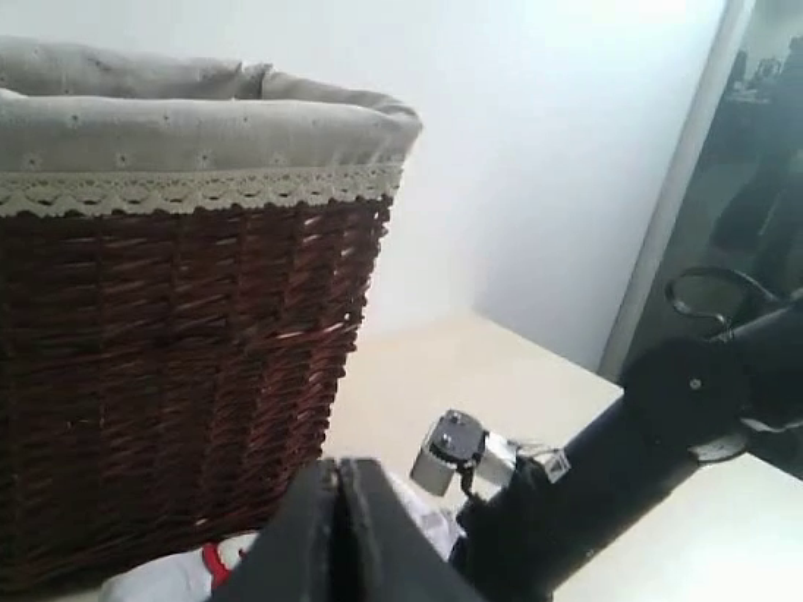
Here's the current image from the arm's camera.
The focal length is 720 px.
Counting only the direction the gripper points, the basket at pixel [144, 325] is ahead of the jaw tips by 32.9 centimeters.
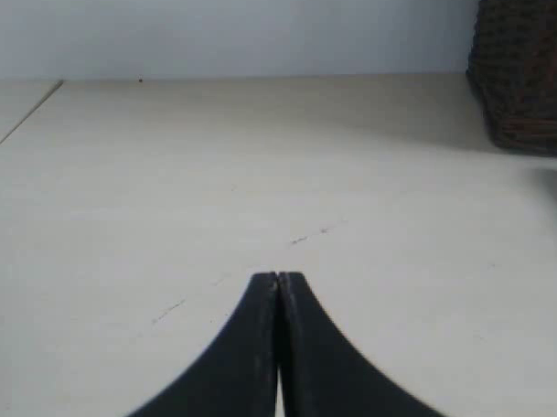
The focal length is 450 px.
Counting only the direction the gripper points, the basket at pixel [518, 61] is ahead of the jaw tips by 36.1 centimeters.
